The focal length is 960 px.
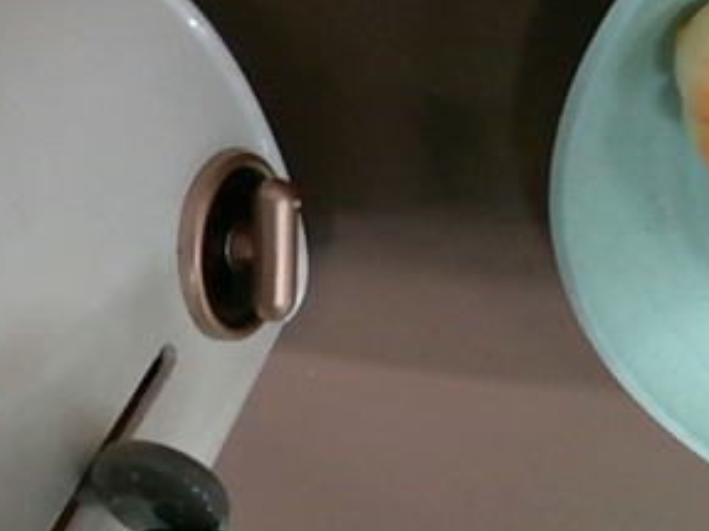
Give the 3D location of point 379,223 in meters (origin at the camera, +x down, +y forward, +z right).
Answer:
(-0.011, 0.244, 0.006)

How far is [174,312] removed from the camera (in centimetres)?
18.0

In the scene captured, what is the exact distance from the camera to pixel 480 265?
243mm

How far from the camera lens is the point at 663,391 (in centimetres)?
21.8

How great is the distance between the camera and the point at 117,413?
6.54 inches

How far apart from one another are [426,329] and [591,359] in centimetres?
4.5

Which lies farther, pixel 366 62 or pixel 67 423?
pixel 366 62

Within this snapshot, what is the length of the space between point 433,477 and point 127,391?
18.2 centimetres

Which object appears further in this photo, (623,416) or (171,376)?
(623,416)

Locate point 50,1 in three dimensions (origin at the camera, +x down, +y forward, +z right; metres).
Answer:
(-0.049, 0.171, -0.057)

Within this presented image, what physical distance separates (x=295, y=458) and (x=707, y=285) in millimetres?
184

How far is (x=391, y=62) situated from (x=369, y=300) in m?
0.083

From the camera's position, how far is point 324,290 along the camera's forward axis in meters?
0.272

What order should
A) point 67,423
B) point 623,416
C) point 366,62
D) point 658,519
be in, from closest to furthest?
point 67,423 → point 366,62 → point 623,416 → point 658,519

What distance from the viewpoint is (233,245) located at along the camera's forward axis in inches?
7.57

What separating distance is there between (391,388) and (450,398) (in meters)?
0.019

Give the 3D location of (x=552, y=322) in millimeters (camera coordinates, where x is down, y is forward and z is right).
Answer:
(14, 251, 50)

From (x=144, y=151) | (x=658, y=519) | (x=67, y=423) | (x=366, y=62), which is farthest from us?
(x=658, y=519)

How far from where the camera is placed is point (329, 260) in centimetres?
26.2

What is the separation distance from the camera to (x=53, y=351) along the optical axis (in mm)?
152

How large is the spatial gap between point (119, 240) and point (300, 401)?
16.4 centimetres

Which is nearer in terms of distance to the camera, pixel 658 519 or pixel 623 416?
pixel 623 416

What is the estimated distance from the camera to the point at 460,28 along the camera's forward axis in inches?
7.60
